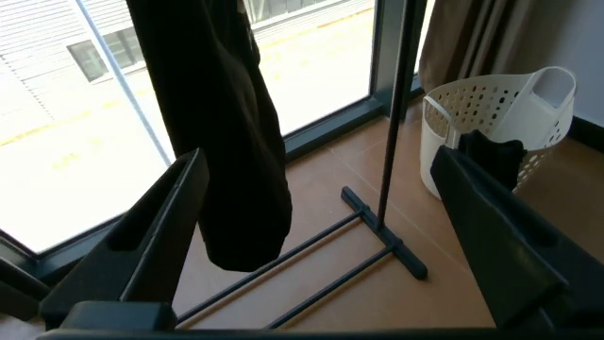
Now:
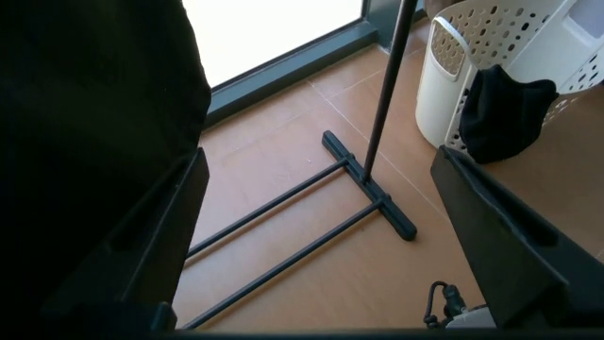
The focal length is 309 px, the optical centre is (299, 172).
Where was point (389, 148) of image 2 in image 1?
[399, 201]
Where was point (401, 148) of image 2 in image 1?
[409, 200]
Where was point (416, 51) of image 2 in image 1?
[417, 121]
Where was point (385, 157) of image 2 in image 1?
[396, 208]
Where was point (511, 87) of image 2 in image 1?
[487, 145]
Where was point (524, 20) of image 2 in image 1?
[500, 95]
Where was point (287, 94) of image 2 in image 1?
[310, 158]
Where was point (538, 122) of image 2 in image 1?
[515, 172]
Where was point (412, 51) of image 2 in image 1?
[414, 121]
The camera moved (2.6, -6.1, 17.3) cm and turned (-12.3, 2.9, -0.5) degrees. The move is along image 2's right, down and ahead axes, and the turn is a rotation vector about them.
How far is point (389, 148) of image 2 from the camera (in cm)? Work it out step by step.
Match in image 1: (399, 201)
Lens distortion: small
Without the rotation = (399, 201) rotated by (12.3, -2.9, 0.5) degrees = (382, 135)
Parallax in y = 135 - 148 = -13 px
Pixels from centre = 135 - 172 = -37 px
Depth = (focal length * move down - pixels from centre * move ahead) / parallax = (309 * (-6.1) - (-37) * 17.3) / (-13) = (-1884.9 - (-640.1)) / (-13) = -1244.8 / (-13) = 95.8 cm
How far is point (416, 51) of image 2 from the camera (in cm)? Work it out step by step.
Match in image 1: (417, 121)
Lens distortion: small
Without the rotation = (417, 121) rotated by (12.3, -2.9, 0.5) degrees = (407, 52)
Parallax in x = 407 - 416 = -9 px, too small to triangulate
Estimated depth ~ 120.5 cm
